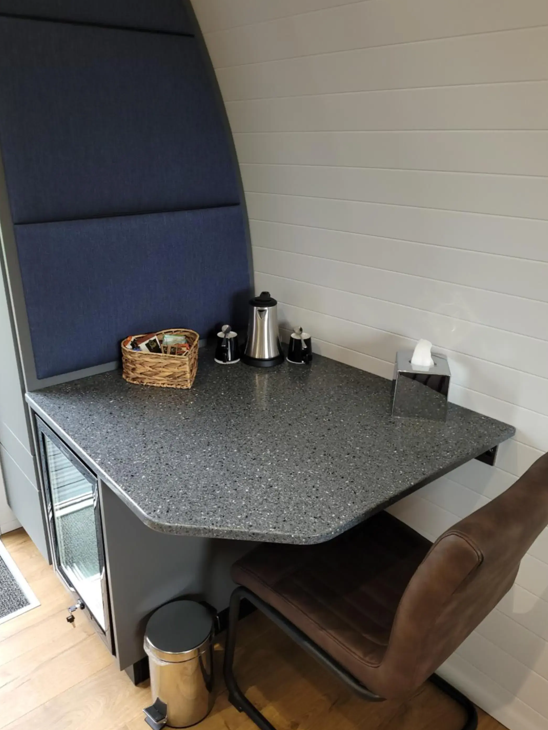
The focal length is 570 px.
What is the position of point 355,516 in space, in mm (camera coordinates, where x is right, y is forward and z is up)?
(161, 1119, -299)

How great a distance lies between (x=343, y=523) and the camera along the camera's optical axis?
1.10 meters

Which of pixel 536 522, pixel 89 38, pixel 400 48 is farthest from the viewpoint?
pixel 89 38

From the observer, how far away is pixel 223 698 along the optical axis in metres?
1.60

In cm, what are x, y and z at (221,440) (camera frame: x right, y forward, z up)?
(-13, 137, -18)

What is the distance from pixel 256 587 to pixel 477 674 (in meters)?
0.75

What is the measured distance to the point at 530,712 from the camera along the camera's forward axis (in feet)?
4.93

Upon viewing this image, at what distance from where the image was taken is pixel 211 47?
163cm

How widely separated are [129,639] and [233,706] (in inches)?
13.9

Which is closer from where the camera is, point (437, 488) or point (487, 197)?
point (487, 197)

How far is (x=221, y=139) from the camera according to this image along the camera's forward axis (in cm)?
178

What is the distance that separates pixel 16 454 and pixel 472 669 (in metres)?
1.53

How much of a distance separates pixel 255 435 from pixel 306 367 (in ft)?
1.47

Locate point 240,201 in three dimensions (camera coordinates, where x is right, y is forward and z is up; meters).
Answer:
(-0.11, 1.89, 0.55)

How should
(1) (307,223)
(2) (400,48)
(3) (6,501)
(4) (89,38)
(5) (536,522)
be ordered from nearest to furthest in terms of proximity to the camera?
(5) (536,522)
(2) (400,48)
(4) (89,38)
(1) (307,223)
(3) (6,501)

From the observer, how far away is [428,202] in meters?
1.40

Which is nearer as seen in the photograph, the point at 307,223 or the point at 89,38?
the point at 89,38

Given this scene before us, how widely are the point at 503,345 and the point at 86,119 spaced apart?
1209mm

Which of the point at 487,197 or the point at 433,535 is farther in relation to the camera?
the point at 433,535

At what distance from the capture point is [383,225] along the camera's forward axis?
5.03ft

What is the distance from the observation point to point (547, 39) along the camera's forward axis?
3.38 feet

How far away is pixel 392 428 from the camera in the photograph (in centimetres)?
143

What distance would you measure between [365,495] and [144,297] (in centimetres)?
91
